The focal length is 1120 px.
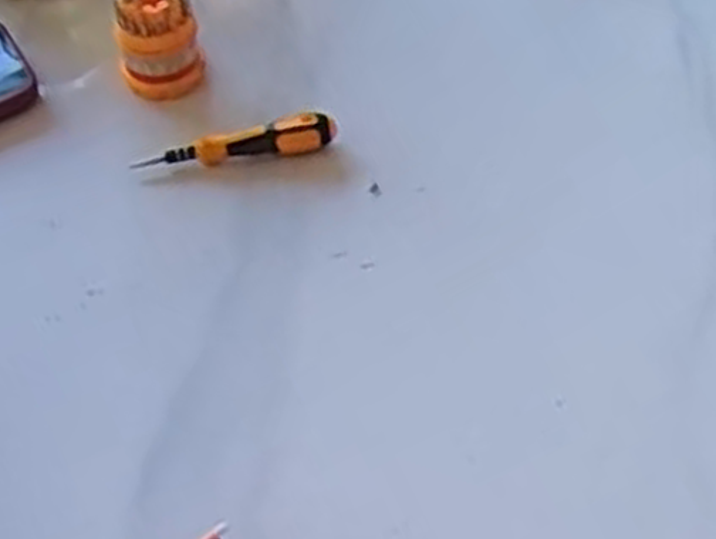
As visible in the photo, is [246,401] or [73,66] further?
[73,66]

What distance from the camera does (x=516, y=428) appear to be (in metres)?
0.53

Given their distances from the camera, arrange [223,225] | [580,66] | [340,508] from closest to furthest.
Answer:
[340,508] → [223,225] → [580,66]

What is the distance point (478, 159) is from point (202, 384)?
0.20 meters

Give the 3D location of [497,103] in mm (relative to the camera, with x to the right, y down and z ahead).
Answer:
(82, -98, 657)

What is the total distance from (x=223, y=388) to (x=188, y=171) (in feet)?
0.47

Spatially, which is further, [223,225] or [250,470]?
[223,225]

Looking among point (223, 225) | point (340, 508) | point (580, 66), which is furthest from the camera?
point (580, 66)

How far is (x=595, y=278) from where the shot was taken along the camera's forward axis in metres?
0.58

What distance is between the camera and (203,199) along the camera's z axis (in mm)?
623

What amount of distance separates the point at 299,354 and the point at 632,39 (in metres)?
0.30

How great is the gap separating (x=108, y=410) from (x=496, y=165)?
0.25 meters

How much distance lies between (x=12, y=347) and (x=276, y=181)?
0.17m

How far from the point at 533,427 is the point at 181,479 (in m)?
0.17

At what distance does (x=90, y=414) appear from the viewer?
546 mm

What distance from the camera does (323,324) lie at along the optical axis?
1.851ft

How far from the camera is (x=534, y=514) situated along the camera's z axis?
1.655 ft

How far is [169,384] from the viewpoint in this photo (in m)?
0.55

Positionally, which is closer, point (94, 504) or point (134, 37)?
point (94, 504)

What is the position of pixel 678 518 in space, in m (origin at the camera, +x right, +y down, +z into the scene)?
(0.140, 0.109, 0.501)

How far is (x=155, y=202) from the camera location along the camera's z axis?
0.62m

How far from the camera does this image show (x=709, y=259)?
23.01 inches

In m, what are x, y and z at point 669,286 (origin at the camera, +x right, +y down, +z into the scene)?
(0.158, 0.008, 0.574)
